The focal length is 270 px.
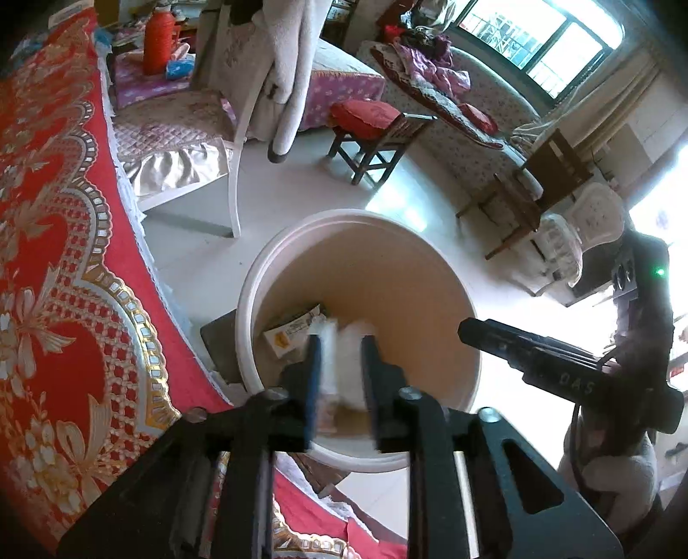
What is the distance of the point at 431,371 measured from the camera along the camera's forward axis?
0.33 m

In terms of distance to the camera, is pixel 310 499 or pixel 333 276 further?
pixel 333 276

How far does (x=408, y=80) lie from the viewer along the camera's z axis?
1.64m

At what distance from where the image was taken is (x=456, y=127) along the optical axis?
62.66 inches

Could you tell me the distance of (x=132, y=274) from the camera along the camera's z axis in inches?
5.56

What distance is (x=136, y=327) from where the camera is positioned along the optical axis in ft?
0.41

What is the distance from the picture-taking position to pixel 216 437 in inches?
2.42

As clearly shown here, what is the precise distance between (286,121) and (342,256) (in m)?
0.45

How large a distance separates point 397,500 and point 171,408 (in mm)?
1044

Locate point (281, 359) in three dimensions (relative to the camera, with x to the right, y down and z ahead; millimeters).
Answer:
(-94, 123, 397)

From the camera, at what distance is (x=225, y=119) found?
2.033ft

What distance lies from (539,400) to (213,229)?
2042 mm

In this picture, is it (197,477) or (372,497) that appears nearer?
(197,477)

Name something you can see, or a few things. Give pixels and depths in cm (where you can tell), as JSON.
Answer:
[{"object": "white chair", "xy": [232, 172], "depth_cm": 68.4}, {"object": "cream bucket", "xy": [254, 275], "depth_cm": 21.1}, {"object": "red patterned cloth", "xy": [65, 258]}, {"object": "blurred white wad", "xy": [344, 366]}, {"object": "yellow-and-white packet", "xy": [293, 331], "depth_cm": 42.0}]

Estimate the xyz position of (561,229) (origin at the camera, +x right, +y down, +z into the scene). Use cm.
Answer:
(157.3, -36.6, 137.3)

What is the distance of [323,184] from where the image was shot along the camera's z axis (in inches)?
50.44

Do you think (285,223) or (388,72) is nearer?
(285,223)

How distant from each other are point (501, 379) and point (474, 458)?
1.47 metres
